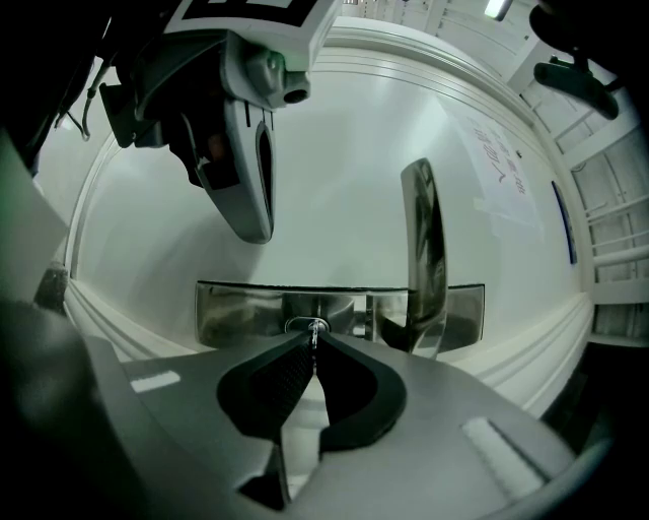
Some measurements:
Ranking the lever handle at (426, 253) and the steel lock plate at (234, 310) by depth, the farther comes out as the steel lock plate.
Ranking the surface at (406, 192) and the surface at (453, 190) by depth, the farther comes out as the surface at (453, 190).
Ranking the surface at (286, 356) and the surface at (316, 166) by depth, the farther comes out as the surface at (316, 166).
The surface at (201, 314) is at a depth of 136 mm.
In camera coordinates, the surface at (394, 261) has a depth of 143 mm.
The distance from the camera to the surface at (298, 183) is 160 mm.
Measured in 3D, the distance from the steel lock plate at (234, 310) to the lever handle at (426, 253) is 166 mm.
